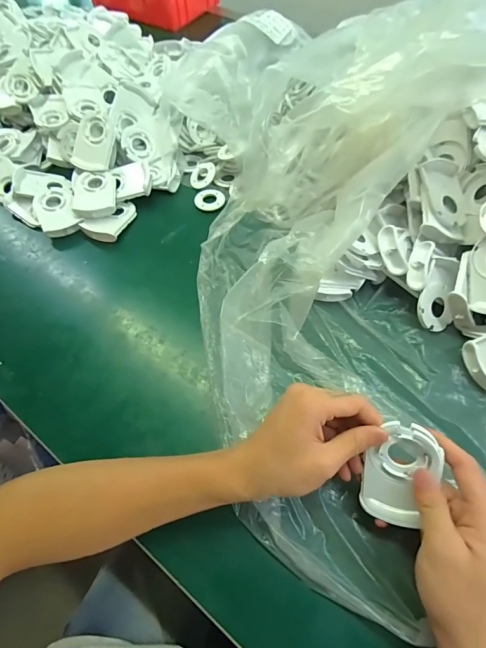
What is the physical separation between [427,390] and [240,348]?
201 mm

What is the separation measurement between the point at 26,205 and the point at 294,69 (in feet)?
1.362

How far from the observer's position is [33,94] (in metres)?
0.614

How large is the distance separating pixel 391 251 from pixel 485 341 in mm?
136

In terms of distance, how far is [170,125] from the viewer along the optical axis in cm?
55.5

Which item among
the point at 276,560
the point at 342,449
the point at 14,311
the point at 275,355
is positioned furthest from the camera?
the point at 14,311

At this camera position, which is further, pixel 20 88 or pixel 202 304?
pixel 20 88

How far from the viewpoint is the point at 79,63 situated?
0.596 meters

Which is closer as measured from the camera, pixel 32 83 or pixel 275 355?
pixel 275 355

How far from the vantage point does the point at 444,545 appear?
24.3 centimetres

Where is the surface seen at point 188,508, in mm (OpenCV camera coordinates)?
(-44, 148, 277)

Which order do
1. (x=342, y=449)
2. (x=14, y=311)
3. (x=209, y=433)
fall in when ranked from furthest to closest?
1. (x=14, y=311)
2. (x=209, y=433)
3. (x=342, y=449)

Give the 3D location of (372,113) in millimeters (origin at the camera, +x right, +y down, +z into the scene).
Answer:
(144, -234, 409)

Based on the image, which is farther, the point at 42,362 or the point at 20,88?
the point at 20,88

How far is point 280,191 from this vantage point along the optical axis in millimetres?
433

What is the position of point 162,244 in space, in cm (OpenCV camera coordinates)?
(-11.4, -11.2, 50.1)

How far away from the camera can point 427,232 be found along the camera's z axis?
1.351ft

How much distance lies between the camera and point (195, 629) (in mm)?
449

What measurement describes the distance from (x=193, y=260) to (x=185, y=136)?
0.807 feet

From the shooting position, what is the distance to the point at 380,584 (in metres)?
0.287

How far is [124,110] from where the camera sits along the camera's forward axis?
1.783ft

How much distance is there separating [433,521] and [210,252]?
362 mm

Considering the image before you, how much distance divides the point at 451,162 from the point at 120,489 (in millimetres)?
493
